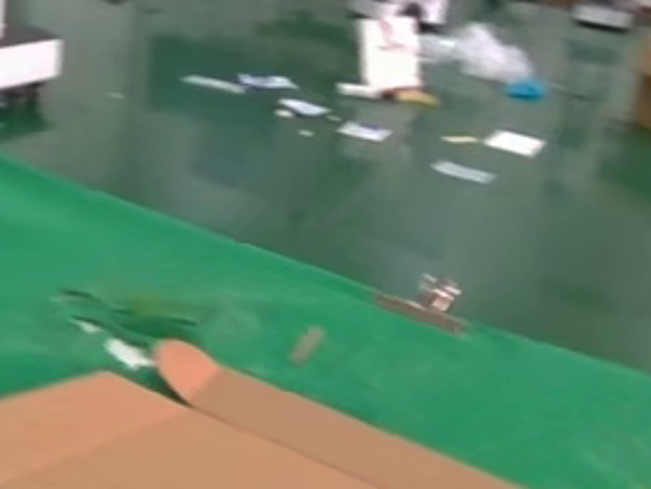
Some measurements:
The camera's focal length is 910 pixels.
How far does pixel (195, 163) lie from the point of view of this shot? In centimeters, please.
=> About 302.8 centimeters
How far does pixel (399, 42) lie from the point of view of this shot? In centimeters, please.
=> About 397.8 centimeters
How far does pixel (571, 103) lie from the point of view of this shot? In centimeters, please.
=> About 430.2 centimeters
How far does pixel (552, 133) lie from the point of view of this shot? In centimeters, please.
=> About 387.8 centimeters
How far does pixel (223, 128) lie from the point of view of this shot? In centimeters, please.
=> About 337.6 centimeters
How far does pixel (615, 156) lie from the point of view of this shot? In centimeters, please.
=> About 371.7 centimeters
